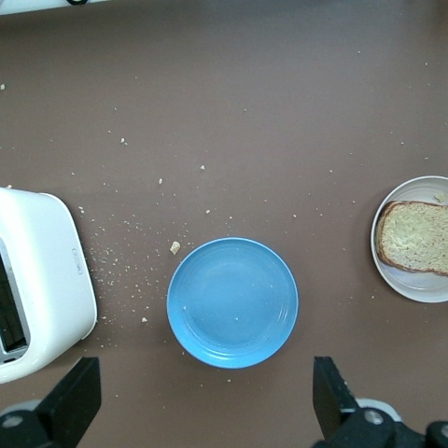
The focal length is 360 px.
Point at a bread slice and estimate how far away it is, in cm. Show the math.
Location: (421, 235)
Endpoints: (416, 271), (425, 202)
Size in the image = sqrt((425 - 416)**2 + (271 - 202)**2) = 70 px
Real size ~ 10.7 cm
Distance from the camera = focal length * real size / size in the image = 360 * 10.7 / 70 = 55.0 cm
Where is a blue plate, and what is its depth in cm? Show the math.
Location: (232, 294)
Endpoints: (167, 303), (297, 303)
Size in the image = 297 - 167 = 130 px
Real size ~ 19.7 cm
Distance from the camera = focal length * real size / size in the image = 360 * 19.7 / 130 = 54.6 cm
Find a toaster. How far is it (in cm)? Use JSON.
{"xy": [15, 242], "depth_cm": 39.5}
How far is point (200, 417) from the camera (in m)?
0.565
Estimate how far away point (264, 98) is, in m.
0.571
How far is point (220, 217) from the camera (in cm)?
56.7
